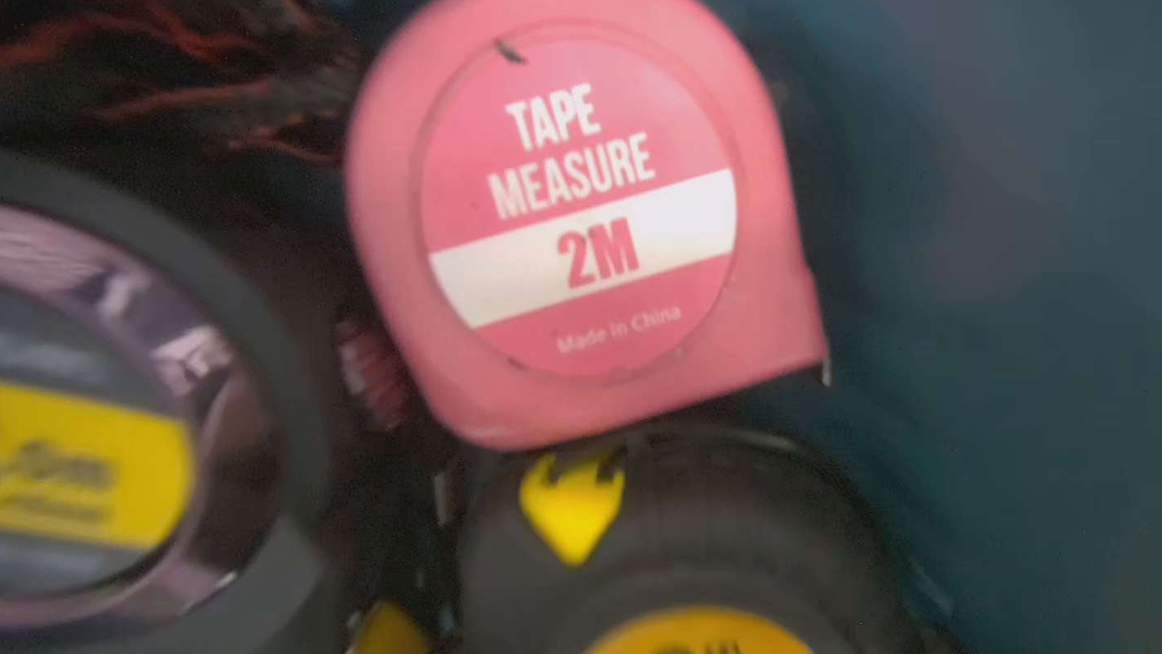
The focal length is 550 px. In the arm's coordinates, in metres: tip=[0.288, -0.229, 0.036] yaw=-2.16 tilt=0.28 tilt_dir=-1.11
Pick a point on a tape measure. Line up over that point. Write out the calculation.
Tape measure: at (105, 368)
Spot straight below the gripper: (660, 632)
Gap right in the image ≈ -0.058 m
Gap up in the image ≈ 0.055 m
Image right, in the arm's axes = (cos(yaw), sin(yaw)) = (cos(-2.16), sin(-2.16)) = (-0.556, -0.831)
Image up, in the arm's axes = (-sin(yaw), cos(yaw)) = (0.831, -0.556)
Move = gap right × image right + gap up × image up = -0.058 × (-0.556, -0.831) + 0.055 × (0.831, -0.556) = (0.078, 0.018) m
New position = tip + move = (0.288, -0.229) + (0.078, 0.018) = (0.366, -0.211) m
Distance to move = √(0.078² + 0.018²) = 0.080 m
Lined up to begin with (within 0.02 m)? 0.080 ≥ 0.02, so no
